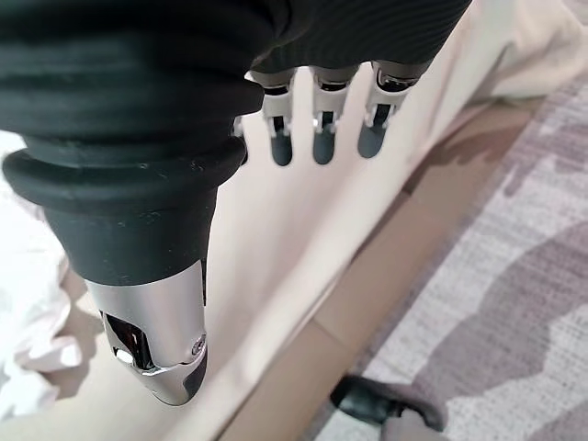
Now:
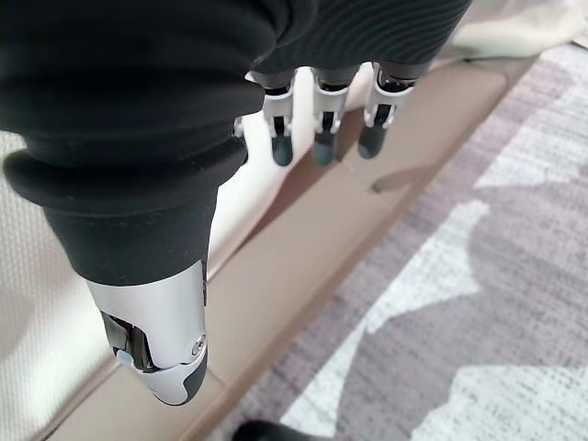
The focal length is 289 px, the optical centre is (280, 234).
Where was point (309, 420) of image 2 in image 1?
[384, 373]
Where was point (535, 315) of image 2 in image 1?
[554, 287]
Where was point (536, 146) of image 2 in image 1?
[555, 143]
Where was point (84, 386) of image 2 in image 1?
[277, 357]
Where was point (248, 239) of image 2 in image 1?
[355, 261]
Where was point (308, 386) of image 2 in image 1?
[380, 349]
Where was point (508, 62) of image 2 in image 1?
[530, 106]
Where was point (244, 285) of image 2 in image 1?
[357, 291]
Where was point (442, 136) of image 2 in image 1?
[481, 175]
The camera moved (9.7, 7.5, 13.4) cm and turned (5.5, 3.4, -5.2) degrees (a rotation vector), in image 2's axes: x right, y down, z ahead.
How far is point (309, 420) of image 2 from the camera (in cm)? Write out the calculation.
Match in image 1: (384, 373)
Lens distortion: small
Without the rotation = (384, 373) rotated by (-5.5, -3.4, 5.2) degrees = (355, 414)
Shift in x = 355 - 309 = 46 px
Pixels from centre = 355 - 280 = 75 px
Depth = (focal length × move right - pixels from centre × move ahead) / shift = (289 × 9.7 - 75 × 13.4) / 46 = (2803.3 - 1005) / 46 = 1798.3 / 46 = 39.1 cm
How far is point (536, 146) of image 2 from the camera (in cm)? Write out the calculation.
Match in image 1: (555, 143)
Lens distortion: small
Without the rotation = (555, 143) rotated by (-5.5, -3.4, 5.2) degrees = (524, 199)
Shift in y = 199 - 146 = 53 px
Pixels from centre = 199 - 234 = -35 px
Depth = (focal length × move down - pixels from centre × move ahead) / shift = (289 × 7.5 - (-35) × 13.4) / 53 = (2167.5 - (-469)) / 53 = 2636.5 / 53 = 49.7 cm
